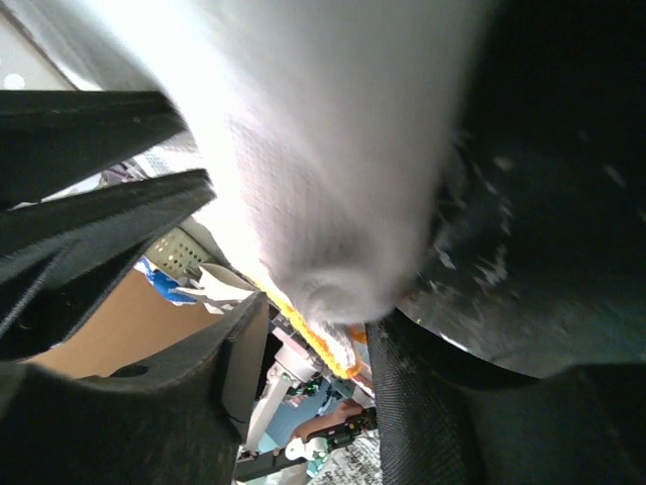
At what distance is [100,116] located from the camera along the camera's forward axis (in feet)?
0.294

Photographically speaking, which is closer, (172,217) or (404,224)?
(404,224)

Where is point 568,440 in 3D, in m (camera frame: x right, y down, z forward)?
(0.019, 0.015, 0.031)

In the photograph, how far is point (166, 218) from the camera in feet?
0.335

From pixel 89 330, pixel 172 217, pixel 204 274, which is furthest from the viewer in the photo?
pixel 89 330

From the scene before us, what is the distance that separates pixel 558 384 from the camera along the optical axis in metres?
0.032

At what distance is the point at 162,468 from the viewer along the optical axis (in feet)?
0.177

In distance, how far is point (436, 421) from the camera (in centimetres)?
5.2

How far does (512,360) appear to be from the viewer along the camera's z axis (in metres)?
0.104

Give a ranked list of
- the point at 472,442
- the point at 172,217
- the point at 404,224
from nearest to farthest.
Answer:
the point at 472,442 → the point at 404,224 → the point at 172,217

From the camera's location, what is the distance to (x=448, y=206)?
6.4 centimetres

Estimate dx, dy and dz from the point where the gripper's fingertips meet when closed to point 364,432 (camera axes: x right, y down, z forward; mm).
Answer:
(96, 403, 746)

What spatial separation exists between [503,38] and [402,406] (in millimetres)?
62

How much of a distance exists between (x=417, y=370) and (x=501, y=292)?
0.022 m

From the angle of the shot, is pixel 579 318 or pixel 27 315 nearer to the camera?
pixel 579 318

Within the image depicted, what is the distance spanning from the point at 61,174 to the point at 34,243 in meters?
0.038

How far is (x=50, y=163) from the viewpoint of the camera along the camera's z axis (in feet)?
0.329

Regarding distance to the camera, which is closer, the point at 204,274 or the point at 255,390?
the point at 255,390

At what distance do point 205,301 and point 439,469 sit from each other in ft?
2.652

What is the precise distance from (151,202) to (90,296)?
0.047 m

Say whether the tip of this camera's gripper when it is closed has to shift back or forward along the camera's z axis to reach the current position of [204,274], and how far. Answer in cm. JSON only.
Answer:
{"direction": "forward", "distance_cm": 58.8}

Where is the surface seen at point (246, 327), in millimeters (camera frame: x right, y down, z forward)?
(-20, 21, 102)

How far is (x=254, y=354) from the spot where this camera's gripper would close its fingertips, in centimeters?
4.6

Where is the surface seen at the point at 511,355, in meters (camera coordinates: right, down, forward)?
(0.048, 0.028, 0.102)

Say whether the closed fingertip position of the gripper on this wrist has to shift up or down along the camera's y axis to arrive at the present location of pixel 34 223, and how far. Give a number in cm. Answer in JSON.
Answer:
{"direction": "up", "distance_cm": 2.4}

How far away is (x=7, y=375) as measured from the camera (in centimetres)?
3.2
